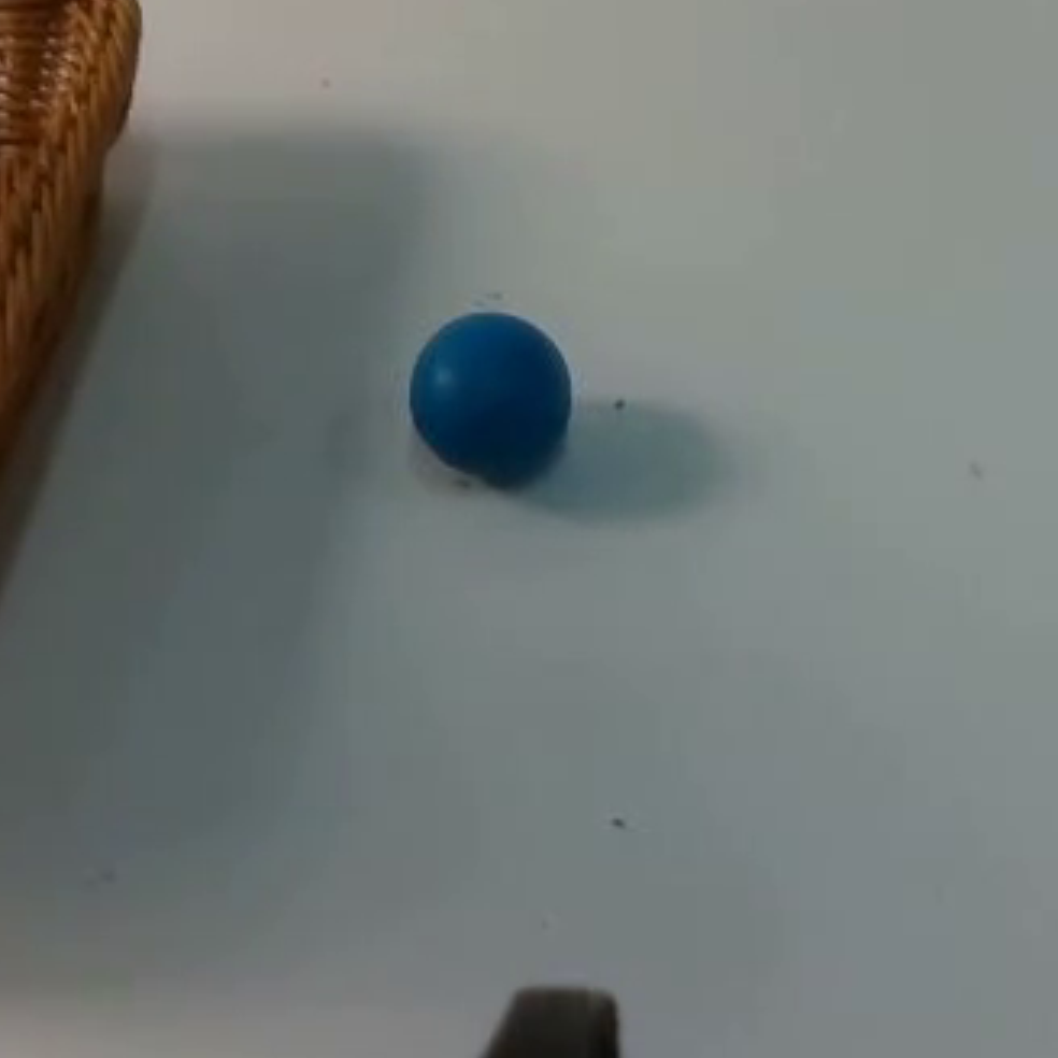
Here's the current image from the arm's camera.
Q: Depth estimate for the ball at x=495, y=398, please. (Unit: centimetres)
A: 50.0 cm.
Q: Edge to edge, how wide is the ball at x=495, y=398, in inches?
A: 1.7 in.
